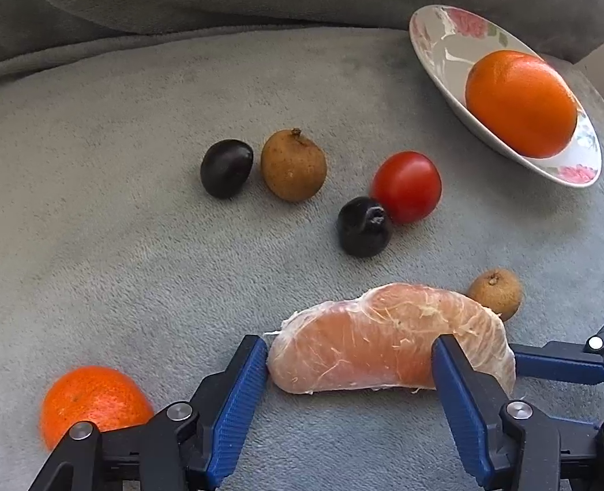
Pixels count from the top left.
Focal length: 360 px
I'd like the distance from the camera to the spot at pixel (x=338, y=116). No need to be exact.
About 7in from the camera.

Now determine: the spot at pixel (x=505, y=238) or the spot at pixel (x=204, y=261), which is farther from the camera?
Farther: the spot at pixel (x=505, y=238)

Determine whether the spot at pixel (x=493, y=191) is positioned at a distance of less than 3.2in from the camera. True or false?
False

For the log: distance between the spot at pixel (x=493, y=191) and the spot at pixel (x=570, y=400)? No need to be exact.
Just about 5in.

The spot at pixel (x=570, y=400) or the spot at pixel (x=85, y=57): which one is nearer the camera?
Going with the spot at pixel (x=570, y=400).

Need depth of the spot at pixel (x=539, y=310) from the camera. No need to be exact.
About 6in.

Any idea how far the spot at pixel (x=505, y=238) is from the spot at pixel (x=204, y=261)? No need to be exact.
6in

